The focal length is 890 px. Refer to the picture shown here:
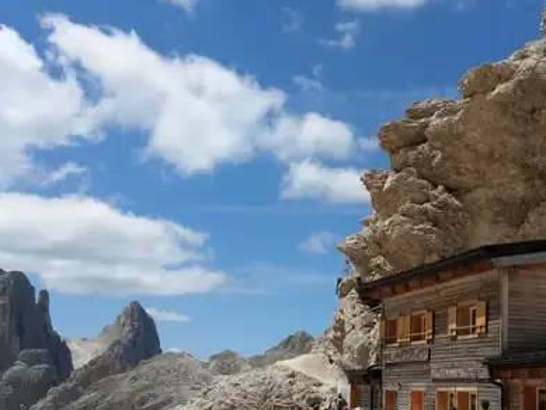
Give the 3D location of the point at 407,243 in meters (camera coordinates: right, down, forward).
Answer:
(7.24, 2.07, 47.68)

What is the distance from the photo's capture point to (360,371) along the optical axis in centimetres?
3938

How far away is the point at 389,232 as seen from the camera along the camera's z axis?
48750mm

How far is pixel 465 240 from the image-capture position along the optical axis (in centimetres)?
4727

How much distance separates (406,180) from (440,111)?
14.2 ft

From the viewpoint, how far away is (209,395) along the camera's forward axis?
1828 inches

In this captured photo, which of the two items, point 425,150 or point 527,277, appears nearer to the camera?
point 527,277

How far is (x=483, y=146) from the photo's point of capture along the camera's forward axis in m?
47.0

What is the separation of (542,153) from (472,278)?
18.7 meters

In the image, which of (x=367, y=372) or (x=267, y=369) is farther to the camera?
(x=267, y=369)

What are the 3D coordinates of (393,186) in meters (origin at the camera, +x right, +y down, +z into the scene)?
(6.81, -1.07, 50.13)

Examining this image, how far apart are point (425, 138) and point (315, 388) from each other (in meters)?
15.8

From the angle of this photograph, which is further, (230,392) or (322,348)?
(322,348)

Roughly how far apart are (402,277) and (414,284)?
544mm

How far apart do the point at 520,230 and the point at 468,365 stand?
59.3ft

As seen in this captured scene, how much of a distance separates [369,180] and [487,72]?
1021 centimetres

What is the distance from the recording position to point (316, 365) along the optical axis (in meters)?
56.1

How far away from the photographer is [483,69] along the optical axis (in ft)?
154

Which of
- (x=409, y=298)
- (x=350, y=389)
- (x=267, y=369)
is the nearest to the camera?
(x=409, y=298)

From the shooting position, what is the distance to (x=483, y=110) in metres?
46.6

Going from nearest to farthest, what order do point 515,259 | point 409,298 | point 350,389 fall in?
point 515,259 < point 409,298 < point 350,389

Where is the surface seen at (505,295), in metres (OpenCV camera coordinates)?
(7.07, 2.74, 26.61)

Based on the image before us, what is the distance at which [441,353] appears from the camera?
30.1 m
